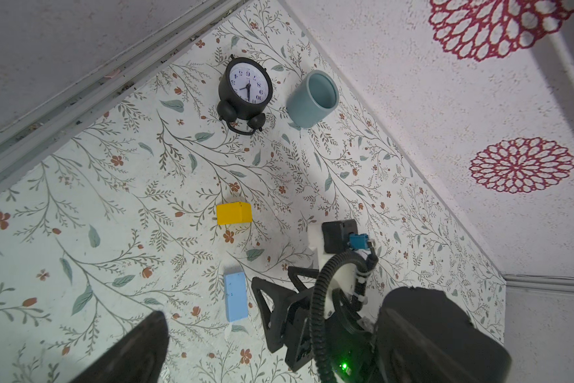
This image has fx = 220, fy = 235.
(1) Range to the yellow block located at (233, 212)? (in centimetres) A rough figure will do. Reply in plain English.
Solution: It's about 34 cm away.
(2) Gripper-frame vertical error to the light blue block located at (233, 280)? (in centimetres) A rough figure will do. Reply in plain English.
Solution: You'd move 16 cm down.
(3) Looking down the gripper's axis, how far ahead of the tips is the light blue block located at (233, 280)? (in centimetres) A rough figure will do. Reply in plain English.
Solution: 18 cm from the fingertips.
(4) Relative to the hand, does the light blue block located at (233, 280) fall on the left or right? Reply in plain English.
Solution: My answer: left.
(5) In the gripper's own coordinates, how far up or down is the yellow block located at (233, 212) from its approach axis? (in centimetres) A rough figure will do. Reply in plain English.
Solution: Go 8 cm down.
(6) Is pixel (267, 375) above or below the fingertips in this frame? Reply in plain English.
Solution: Pixel (267, 375) appears below the fingertips in the frame.
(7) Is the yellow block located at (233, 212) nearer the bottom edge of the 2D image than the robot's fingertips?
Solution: No.
